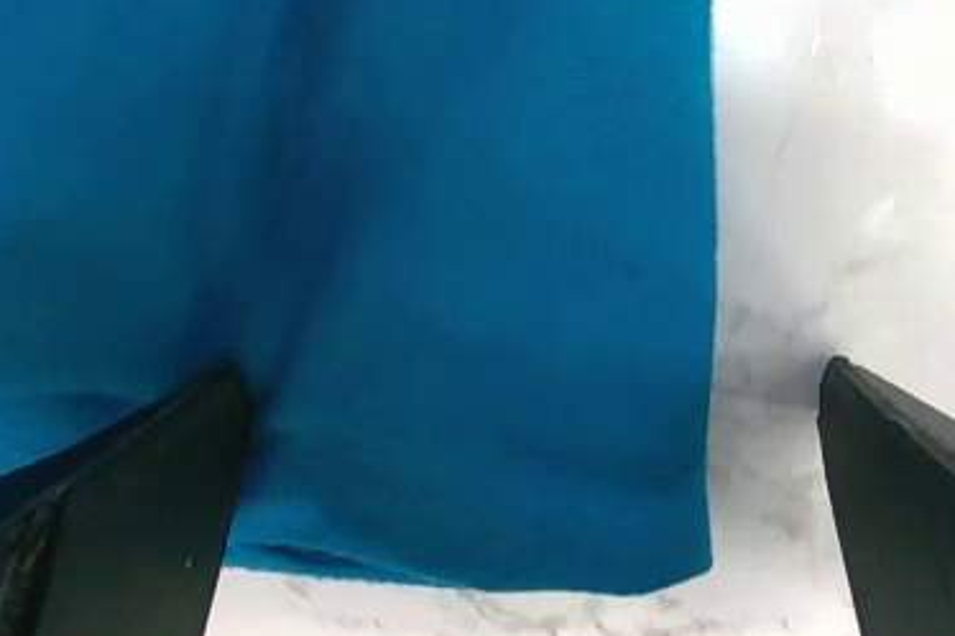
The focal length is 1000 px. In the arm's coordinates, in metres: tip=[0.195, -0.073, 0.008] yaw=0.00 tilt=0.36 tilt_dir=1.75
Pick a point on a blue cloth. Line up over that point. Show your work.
Blue cloth: pixel (187, 6)
Going straight down, the gripper lands at: (529, 389)
Offset right in the image ≈ -0.042 m
Offset up in the image ≈ 0.057 m
Image right, in the arm's axes = (cos(yaw), sin(yaw)) = (cos(0.00), sin(0.00)) = (1.000, 0.000)
Image up, in the arm's axes = (-sin(yaw), cos(yaw)) = (0.000, 1.000)
Move = offset right × image right + offset up × image up = -0.042 × (1.000, 0.000) + 0.057 × (0.000, 1.000) = (-0.042, 0.057) m
New position = tip + move = (0.195, -0.073) + (-0.042, 0.057) = (0.153, -0.016) m
Distance to move = √((-0.042)² + 0.057²) = 0.071 m
Lined up before moving (within 0.02 m)? 0.071 ≥ 0.02, so no
